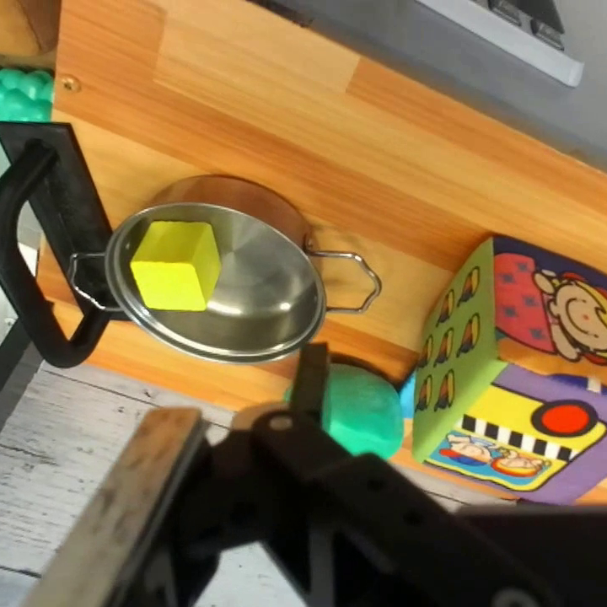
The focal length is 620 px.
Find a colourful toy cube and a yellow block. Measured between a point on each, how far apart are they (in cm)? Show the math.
Colourful toy cube: at (532, 325), depth: about 23.9 cm
Yellow block: at (175, 266), depth: about 26.8 cm
Offset in the image plane: about 14.9 cm
Depth offset = 26.8 - 23.9 = 2.9 cm
Distance = sqrt(offset in the image plane^2 + depth offset^2) = sqrt(14.9^2 + 2.9^2) = 15.2 cm
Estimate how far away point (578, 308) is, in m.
0.26
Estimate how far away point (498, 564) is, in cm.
7.4
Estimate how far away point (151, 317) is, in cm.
30.4
